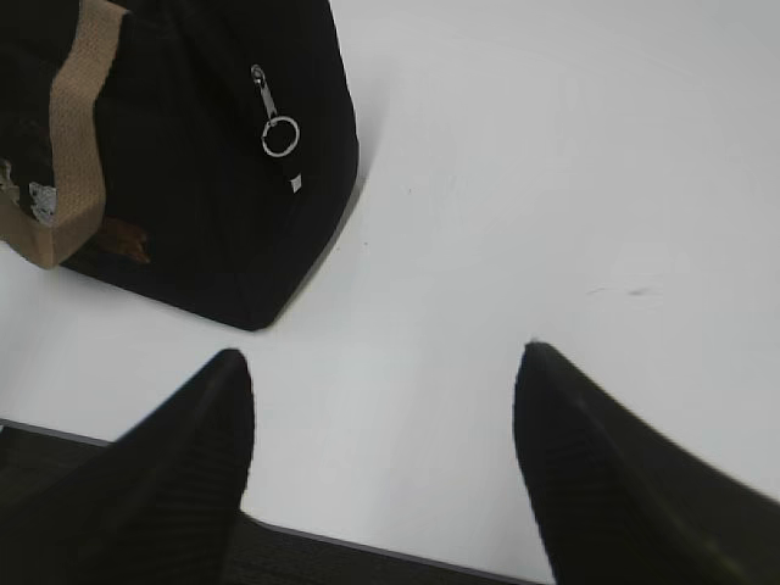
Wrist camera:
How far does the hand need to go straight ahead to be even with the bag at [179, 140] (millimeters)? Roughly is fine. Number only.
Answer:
221
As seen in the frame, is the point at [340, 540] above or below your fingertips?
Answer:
below
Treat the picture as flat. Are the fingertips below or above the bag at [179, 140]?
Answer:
below
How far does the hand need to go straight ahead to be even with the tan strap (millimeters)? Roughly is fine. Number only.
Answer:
239
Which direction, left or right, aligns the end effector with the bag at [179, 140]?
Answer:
left
